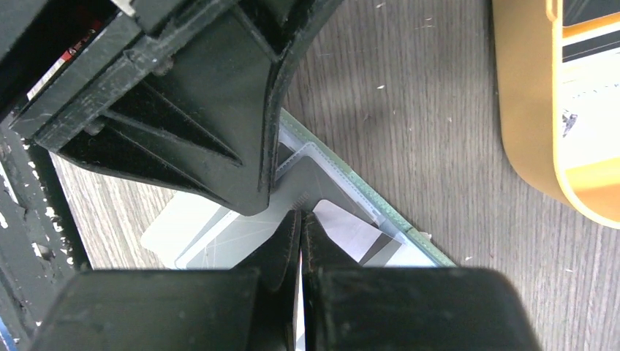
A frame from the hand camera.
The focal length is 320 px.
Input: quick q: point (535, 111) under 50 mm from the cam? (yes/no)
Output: No.
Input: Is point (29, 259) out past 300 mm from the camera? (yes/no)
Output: No.
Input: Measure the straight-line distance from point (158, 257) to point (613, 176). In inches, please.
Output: 9 in.
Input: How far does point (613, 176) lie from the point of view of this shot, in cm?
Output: 14 cm.
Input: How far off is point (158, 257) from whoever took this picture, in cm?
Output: 18 cm.
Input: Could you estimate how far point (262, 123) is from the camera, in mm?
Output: 94 mm.
